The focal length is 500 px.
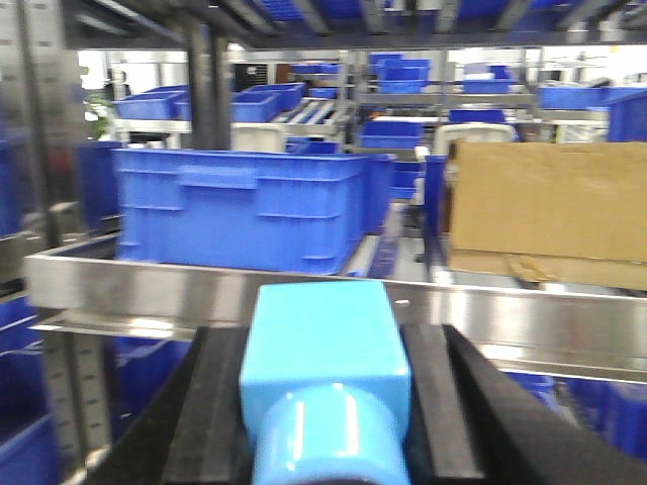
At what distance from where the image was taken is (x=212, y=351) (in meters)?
0.099

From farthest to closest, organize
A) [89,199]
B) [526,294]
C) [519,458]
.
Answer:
[89,199], [526,294], [519,458]

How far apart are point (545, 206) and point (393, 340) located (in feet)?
2.235

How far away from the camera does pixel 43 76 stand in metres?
0.707

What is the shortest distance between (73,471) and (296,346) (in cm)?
92.7

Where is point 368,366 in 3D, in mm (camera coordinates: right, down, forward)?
(8, 24, 88)

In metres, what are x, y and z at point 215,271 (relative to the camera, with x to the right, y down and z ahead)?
(-0.136, 0.056, 0.639)

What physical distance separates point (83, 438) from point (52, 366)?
0.516 feet

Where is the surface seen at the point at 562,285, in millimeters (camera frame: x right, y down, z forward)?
(327, 79, 687)

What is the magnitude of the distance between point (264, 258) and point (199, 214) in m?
0.106

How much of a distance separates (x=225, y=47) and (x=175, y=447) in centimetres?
111.6

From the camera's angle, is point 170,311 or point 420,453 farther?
point 170,311

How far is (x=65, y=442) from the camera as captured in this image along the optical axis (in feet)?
2.716

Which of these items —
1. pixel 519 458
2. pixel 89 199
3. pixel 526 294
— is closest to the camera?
pixel 519 458

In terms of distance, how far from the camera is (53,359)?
2.487ft

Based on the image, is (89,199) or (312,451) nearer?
(312,451)

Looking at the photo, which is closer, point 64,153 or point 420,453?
point 420,453

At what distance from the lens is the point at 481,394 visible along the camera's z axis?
84 millimetres

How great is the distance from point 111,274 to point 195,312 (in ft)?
0.399

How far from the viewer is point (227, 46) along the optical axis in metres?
1.101

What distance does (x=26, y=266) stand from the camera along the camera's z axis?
683mm

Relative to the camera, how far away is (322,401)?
0.273ft

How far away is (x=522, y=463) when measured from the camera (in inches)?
2.69
